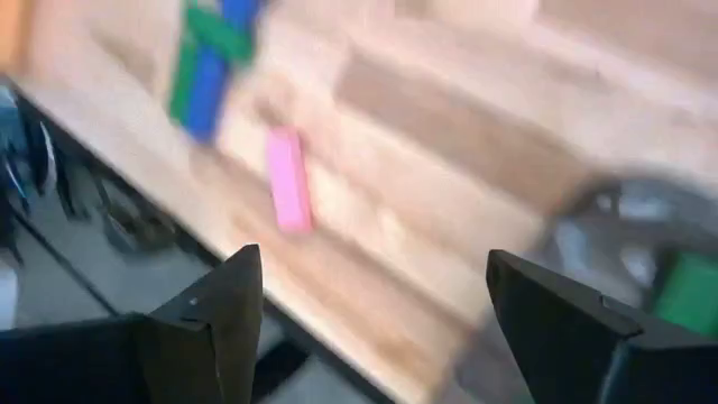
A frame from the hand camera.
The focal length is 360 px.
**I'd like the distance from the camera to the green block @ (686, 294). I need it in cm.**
approx. 19.6 centimetres

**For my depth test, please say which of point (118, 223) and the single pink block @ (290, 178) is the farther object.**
point (118, 223)

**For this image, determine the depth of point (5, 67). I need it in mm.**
approx. 441 millimetres

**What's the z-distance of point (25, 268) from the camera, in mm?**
approx. 2418 millimetres

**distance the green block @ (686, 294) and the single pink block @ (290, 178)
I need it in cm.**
approx. 25.9 centimetres

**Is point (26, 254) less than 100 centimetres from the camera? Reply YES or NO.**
NO

